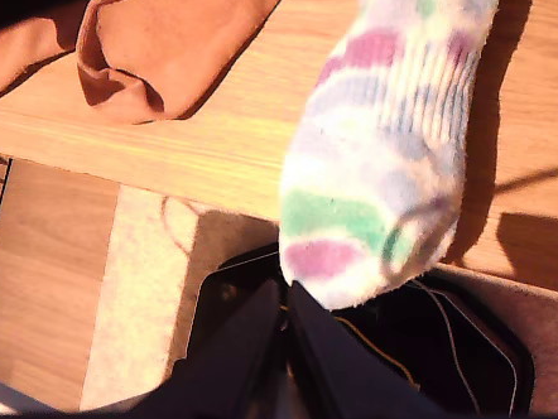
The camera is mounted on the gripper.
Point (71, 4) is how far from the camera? The depth is 29.8 cm.
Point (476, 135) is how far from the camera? The depth is 24.9 cm.
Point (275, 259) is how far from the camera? The depth is 96.6 cm.
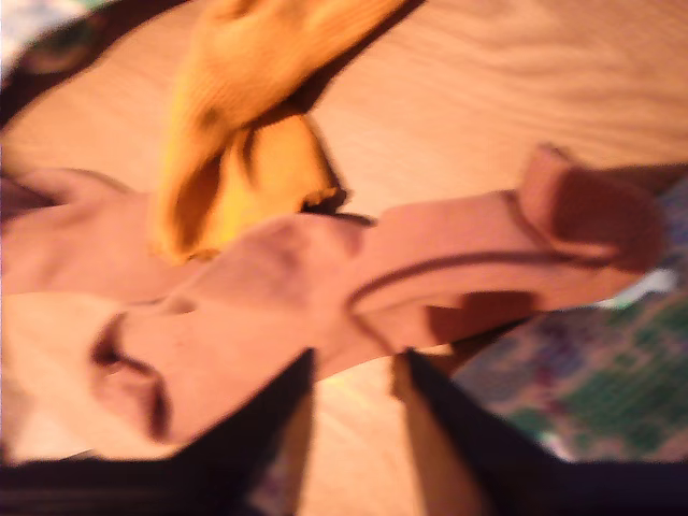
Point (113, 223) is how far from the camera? The depth is 24.2 cm.
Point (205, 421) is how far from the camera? The depth is 23.7 cm.
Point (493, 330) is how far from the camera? The depth is 20.0 cm.
